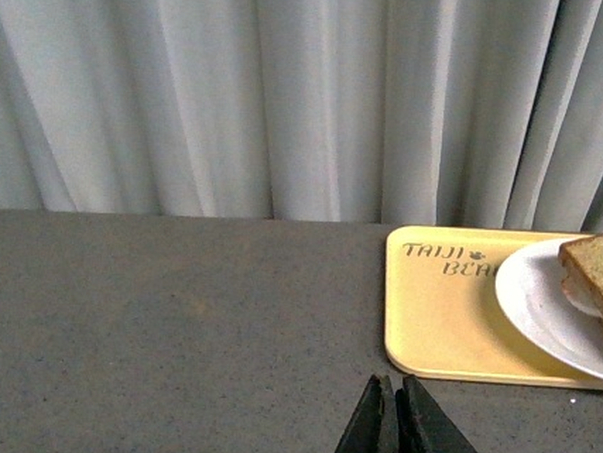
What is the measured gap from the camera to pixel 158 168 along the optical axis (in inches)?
25.80

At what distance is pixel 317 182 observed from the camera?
642 mm

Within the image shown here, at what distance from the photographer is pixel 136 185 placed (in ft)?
2.28

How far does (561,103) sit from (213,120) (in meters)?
0.36

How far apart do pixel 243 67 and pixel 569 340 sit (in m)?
0.41

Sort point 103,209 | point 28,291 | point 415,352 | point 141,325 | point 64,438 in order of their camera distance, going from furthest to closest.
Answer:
point 103,209
point 28,291
point 141,325
point 415,352
point 64,438

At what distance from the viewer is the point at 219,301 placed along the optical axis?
0.54 m

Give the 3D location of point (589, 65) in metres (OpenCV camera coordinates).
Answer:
(0.274, -0.153, 0.529)

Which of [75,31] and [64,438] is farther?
[75,31]

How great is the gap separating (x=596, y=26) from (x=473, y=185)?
0.20 metres

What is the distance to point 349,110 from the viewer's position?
0.62m

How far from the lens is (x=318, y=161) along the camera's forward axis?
627 millimetres

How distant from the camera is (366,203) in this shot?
0.68m

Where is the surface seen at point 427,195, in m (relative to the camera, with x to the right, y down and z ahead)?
(0.142, -0.035, 0.635)

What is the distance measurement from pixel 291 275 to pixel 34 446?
0.27 m

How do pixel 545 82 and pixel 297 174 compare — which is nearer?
pixel 545 82

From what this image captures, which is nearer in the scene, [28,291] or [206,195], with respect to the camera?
[28,291]

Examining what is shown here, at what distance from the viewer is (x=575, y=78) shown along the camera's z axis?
0.53m

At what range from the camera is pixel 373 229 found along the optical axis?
2.146ft

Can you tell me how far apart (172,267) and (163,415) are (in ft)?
0.70

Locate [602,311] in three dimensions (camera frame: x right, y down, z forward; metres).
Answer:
(0.242, 0.068, 0.432)

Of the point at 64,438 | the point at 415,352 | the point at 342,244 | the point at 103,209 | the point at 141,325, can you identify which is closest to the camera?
the point at 64,438

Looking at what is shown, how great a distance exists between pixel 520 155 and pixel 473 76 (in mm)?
98
